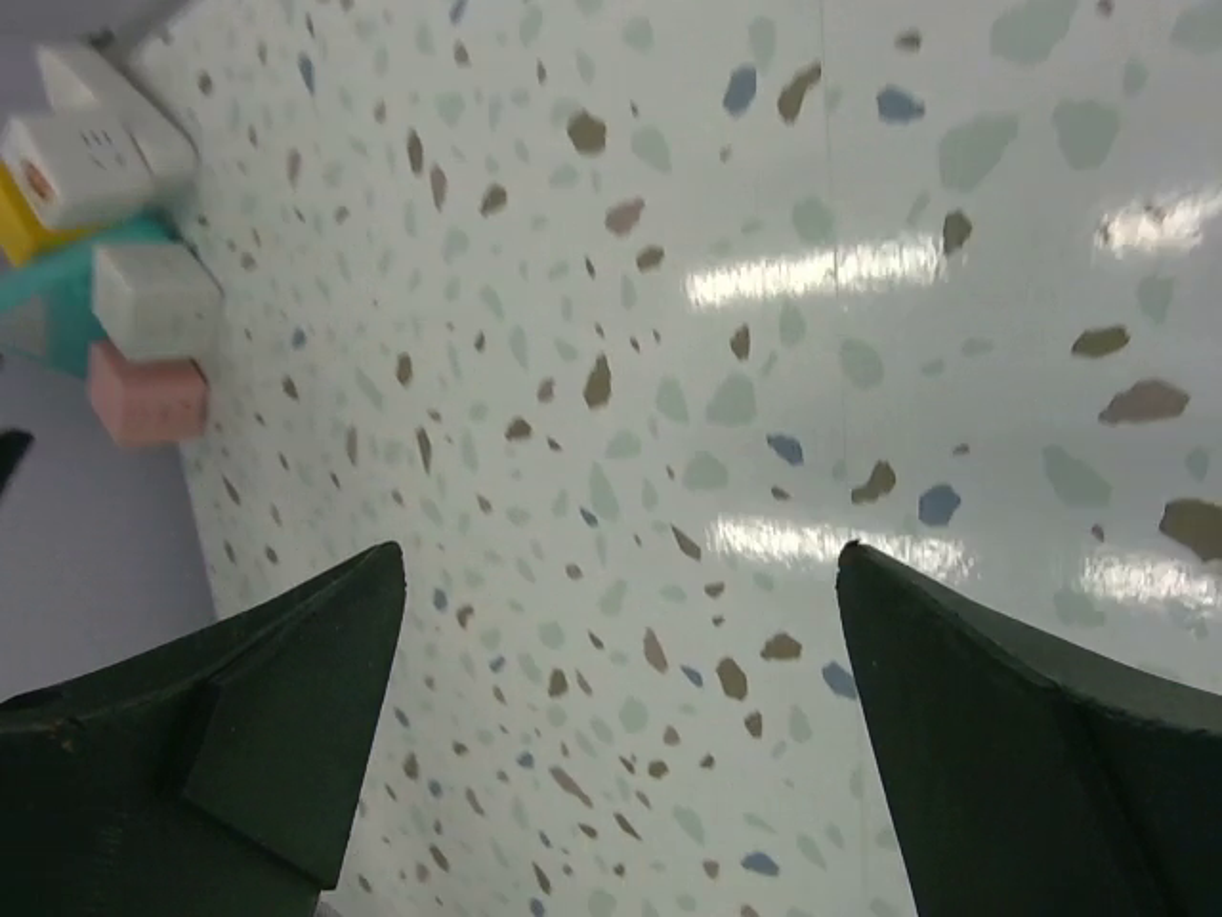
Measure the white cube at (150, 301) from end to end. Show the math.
Physical span ~ 8.4 cm
Endpoints: (92, 301), (220, 301)
Span in the image = 220 - 92 = 128 px
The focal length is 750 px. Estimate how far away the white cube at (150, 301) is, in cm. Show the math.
Depth = focal length * physical span / span in the image = 750 * 8.4 / 128 = 49.2 cm
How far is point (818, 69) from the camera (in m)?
0.240
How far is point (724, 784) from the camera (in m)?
0.334
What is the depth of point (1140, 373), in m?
0.205
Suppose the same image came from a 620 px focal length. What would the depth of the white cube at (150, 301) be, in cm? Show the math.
Depth = focal length * physical span / span in the image = 620 * 8.4 / 128 = 40.7 cm
